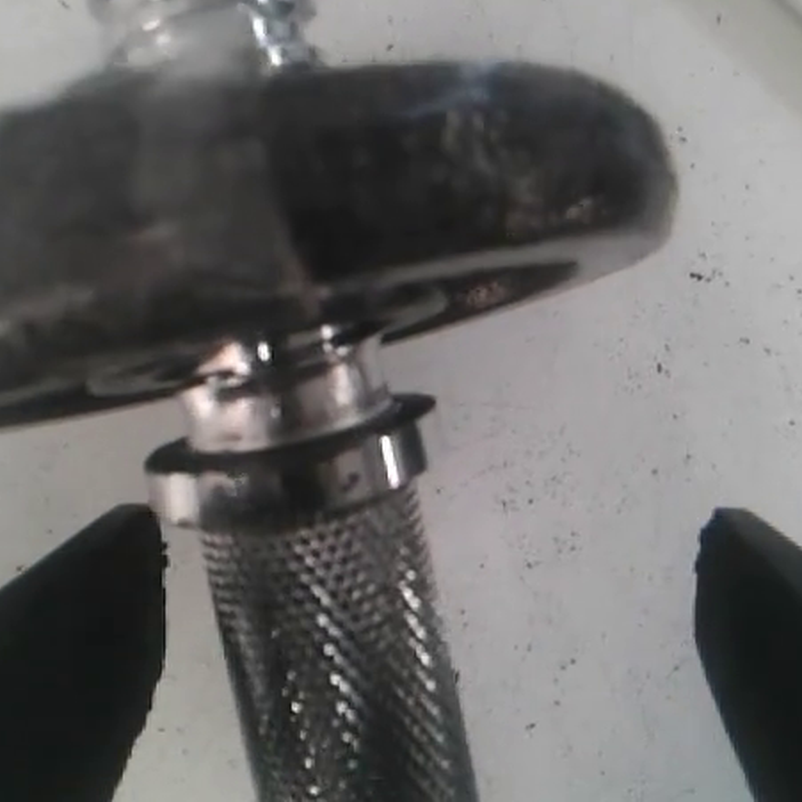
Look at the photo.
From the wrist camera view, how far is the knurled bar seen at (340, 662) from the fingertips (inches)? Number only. 1.4
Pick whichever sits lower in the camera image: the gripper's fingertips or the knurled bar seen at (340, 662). the knurled bar seen at (340, 662)
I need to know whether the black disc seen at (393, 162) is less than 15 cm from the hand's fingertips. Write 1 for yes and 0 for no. 1
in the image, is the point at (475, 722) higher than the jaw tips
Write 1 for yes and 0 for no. 0
